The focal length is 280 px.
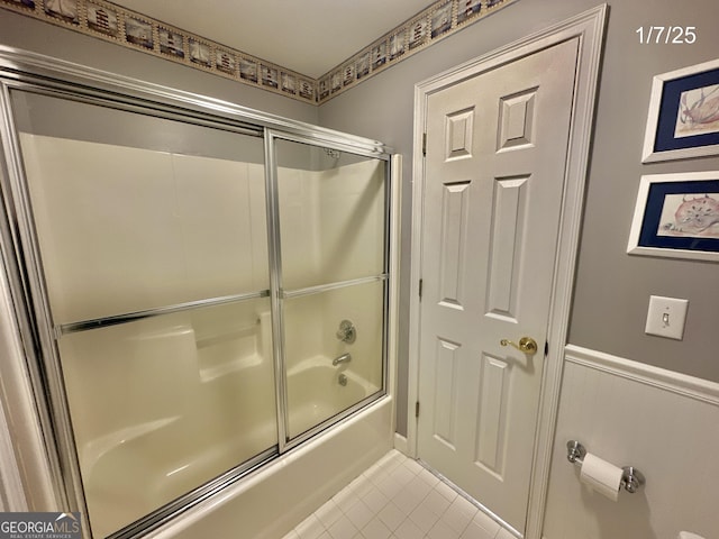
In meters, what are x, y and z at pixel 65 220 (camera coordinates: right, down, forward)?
(-1.31, -0.22, 1.25)

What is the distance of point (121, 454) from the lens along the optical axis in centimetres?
144

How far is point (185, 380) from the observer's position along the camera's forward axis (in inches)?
65.1

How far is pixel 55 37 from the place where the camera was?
1.20 meters

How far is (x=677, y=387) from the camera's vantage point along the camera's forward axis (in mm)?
872

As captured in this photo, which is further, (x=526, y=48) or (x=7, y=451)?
(x=526, y=48)

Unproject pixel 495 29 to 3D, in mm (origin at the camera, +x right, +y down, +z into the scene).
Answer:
(557, -978, 1142)

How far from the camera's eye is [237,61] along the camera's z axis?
1653 mm

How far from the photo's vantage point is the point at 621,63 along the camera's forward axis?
0.88 metres

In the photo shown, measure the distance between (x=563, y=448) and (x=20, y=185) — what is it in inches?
80.6

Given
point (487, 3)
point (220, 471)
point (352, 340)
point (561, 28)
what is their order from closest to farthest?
point (561, 28)
point (487, 3)
point (220, 471)
point (352, 340)

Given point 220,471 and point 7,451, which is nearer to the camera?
point 7,451

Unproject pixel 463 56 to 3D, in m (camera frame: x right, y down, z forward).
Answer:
(0.46, -0.95, 1.25)

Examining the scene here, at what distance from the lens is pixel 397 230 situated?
63.7 inches

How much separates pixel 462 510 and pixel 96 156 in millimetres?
2518

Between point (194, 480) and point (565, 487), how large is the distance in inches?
67.3

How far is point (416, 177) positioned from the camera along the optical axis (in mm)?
1473

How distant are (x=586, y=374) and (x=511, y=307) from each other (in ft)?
1.12

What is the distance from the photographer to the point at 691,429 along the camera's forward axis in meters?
0.87

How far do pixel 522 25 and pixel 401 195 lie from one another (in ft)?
2.72

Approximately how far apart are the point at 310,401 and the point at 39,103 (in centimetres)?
183

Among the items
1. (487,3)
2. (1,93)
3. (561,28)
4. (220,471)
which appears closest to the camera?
(1,93)

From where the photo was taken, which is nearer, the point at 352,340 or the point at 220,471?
the point at 220,471
